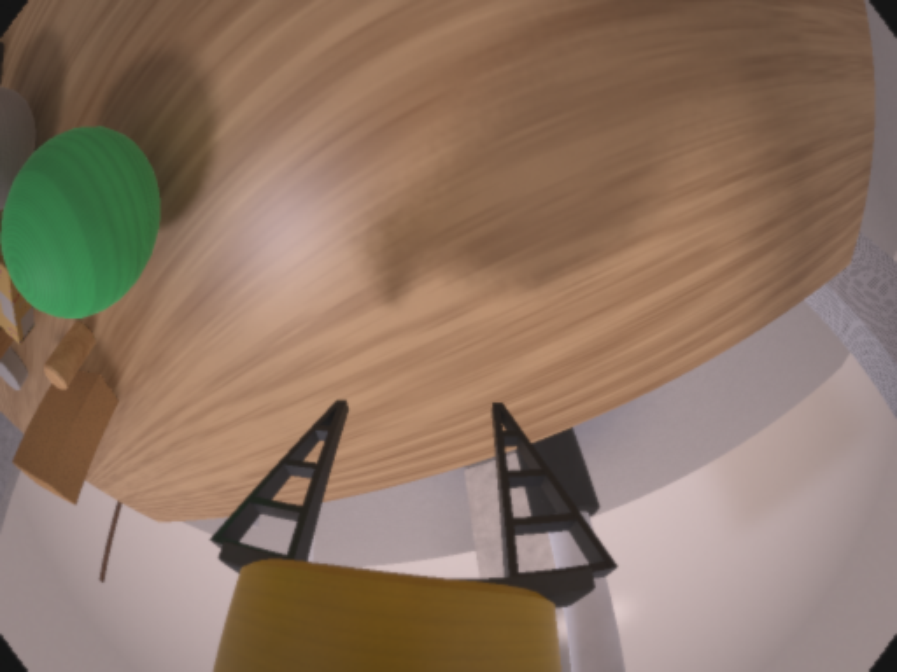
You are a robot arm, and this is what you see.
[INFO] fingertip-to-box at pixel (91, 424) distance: 244 mm
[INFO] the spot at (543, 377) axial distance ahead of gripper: 59 mm
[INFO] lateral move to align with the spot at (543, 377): right: 65 mm
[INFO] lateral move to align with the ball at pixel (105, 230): left: 84 mm
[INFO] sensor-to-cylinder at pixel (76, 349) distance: 109 mm
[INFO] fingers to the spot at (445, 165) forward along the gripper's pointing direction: 35 mm
